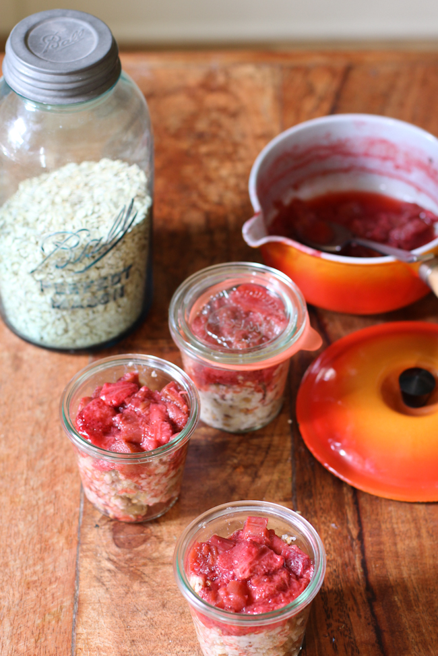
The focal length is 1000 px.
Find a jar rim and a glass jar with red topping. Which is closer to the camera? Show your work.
Jar rim: at (248, 510), depth ~ 60.9 cm
Glass jar with red topping: at (239, 340), depth ~ 67.2 cm
Depths: 60.9 < 67.2
Closer: jar rim
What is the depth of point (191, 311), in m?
0.70
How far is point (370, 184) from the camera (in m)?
0.85
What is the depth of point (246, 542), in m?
0.58
